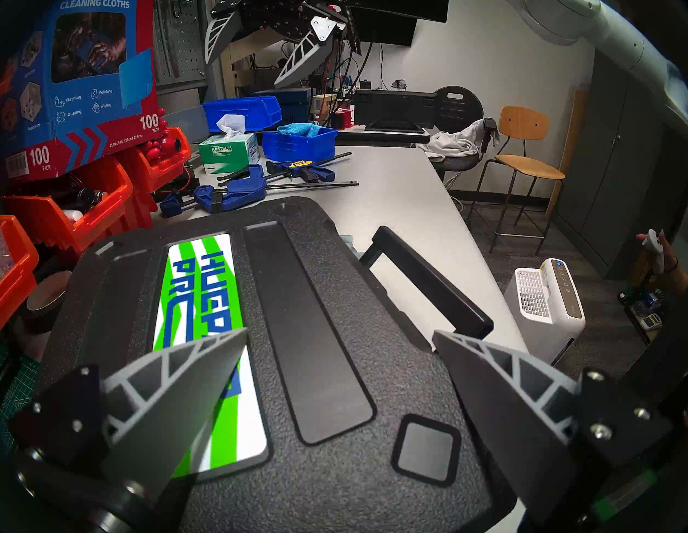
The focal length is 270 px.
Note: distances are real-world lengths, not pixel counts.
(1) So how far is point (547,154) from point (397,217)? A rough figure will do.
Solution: roughly 275 centimeters
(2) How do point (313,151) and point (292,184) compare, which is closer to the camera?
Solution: That would be point (292,184).
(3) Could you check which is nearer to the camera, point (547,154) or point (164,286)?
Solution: It's point (164,286).
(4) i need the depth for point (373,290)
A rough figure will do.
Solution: About 14 centimeters.
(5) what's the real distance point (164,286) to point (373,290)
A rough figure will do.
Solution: Just about 12 centimeters.
